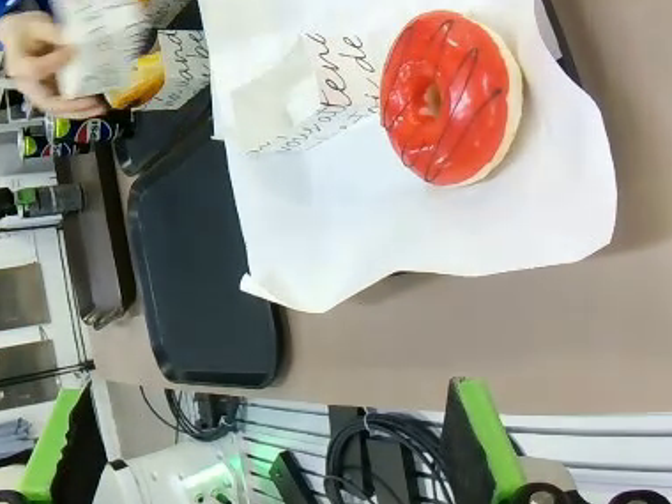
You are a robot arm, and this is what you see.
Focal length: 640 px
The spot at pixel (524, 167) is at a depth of 32.1 cm.
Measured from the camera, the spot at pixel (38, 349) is 400.9 cm away.
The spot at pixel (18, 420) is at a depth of 381.6 cm.
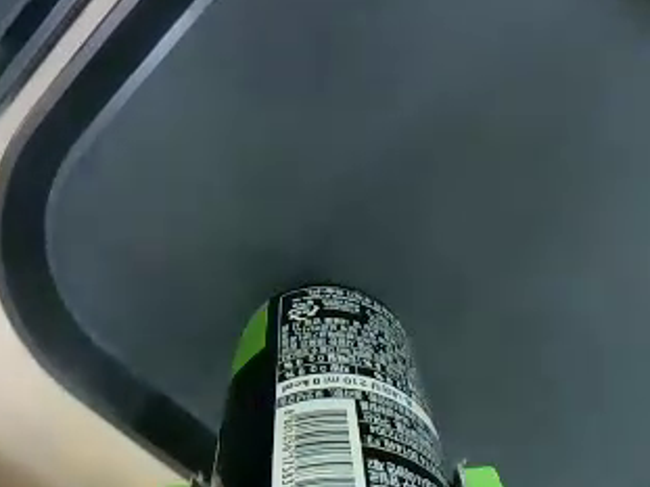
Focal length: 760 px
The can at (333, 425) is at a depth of 13.5 cm.
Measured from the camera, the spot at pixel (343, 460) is 12.3 cm away.
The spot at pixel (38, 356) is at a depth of 21.9 cm.
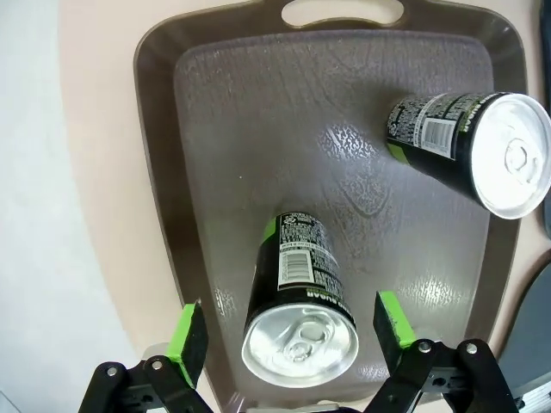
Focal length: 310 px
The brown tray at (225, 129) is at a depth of 21.4 cm.
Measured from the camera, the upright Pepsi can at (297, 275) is 14.2 cm away.
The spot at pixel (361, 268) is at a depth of 24.7 cm.
